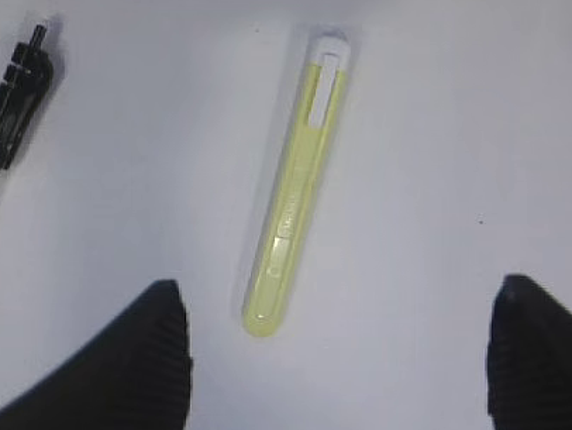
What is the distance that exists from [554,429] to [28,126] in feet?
0.80

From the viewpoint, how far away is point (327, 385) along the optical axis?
1.017ft

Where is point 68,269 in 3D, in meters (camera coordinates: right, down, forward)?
(-0.089, 0.022, 0.296)

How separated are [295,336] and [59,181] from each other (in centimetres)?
11.7

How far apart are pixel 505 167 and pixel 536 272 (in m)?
0.05

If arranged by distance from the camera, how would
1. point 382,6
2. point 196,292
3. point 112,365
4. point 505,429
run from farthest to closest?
1. point 196,292
2. point 382,6
3. point 505,429
4. point 112,365

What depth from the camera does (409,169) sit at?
0.29 metres

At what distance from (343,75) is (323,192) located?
5.1 cm

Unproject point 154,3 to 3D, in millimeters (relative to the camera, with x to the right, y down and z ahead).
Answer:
(-52, -83, 271)

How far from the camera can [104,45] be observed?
0.28m

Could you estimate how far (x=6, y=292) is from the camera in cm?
29.8

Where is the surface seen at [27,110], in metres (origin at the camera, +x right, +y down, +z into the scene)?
(-0.099, -0.041, 0.274)

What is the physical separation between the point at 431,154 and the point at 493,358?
0.18 meters

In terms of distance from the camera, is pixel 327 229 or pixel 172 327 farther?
pixel 327 229

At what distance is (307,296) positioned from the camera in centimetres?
30.1

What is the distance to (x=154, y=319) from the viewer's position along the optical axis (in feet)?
0.34

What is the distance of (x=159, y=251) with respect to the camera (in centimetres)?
29.5

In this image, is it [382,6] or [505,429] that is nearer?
[505,429]

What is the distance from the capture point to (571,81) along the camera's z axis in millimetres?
280

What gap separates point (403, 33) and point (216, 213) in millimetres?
107

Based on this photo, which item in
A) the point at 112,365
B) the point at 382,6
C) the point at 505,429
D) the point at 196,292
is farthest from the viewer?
the point at 196,292

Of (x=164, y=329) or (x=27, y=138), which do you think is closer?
(x=164, y=329)

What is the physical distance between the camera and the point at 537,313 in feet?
0.33
